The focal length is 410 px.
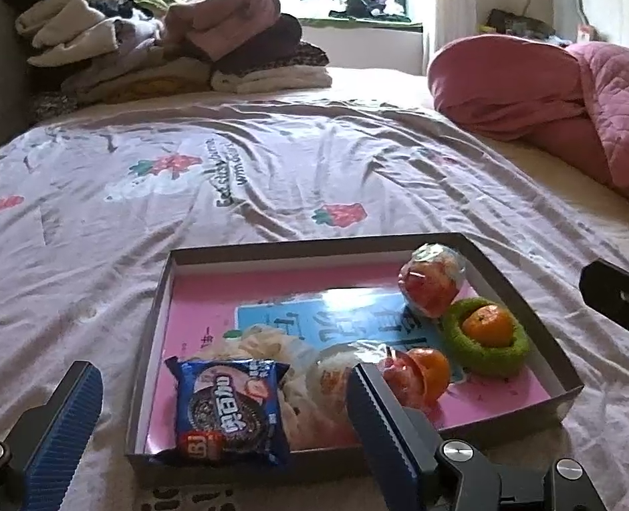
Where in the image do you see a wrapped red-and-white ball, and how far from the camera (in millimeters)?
(432, 273), 330 millimeters

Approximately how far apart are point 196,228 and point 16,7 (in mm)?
1259

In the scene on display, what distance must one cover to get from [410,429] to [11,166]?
81.0 cm

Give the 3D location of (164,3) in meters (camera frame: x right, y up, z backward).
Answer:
(-0.603, 1.123, -1.483)

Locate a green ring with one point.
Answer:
(498,360)

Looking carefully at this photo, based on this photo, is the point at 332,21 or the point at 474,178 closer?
the point at 474,178

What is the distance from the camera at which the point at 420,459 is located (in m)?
0.077

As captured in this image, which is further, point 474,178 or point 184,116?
point 184,116

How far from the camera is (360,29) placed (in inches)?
103.85

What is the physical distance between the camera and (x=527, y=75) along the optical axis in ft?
2.548

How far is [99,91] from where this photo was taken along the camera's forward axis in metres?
1.088

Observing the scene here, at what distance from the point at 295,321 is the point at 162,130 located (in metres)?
0.587

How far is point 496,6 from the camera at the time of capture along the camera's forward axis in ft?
8.649

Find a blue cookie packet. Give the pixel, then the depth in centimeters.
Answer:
[228,413], 18.7 centimeters

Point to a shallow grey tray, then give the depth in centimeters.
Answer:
[322,246], 40.1 centimeters

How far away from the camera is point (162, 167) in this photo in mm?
597

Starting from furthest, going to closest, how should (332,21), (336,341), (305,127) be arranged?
(332,21) → (305,127) → (336,341)

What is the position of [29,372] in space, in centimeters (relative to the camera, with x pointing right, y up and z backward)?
(-21.3, -9.2, -25.1)

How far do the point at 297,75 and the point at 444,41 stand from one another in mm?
1999

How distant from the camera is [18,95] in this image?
0.944 meters

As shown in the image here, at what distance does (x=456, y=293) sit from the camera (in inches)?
13.25
